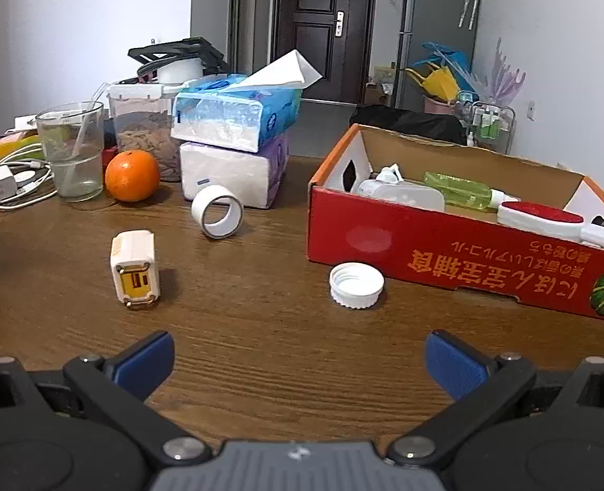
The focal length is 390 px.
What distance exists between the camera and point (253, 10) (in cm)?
347.2

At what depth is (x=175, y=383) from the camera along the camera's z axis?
22.1 centimetres

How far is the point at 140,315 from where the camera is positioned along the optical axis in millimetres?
269

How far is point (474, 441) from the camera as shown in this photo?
0.06 meters

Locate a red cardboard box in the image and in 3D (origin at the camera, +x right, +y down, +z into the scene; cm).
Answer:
(462, 255), at (12.7, 0.8, 29.5)

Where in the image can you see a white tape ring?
(218, 211)

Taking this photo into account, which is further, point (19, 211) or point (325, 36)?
point (325, 36)

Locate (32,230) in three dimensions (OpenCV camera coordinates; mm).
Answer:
(-292, -14, 355)

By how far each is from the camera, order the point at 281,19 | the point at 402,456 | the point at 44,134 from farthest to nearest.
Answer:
the point at 281,19
the point at 44,134
the point at 402,456

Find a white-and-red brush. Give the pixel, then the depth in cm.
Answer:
[583, 229], 30.8 cm

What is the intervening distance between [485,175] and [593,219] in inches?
6.18

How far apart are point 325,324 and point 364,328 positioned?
1.12 inches

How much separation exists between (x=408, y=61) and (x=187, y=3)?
162.9 centimetres

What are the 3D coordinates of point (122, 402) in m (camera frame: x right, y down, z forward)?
(-0.037, 0.033, 0.072)

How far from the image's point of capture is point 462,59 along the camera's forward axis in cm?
218.2

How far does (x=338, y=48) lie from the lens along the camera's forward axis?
4.16m

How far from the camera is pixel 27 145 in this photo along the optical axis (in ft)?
1.58

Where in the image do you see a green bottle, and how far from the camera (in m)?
[459,190], 0.454 m

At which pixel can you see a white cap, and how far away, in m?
[357,285], 0.294 m

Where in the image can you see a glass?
(72, 152)

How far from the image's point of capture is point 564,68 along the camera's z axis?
1226 millimetres

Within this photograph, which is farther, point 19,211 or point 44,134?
point 19,211
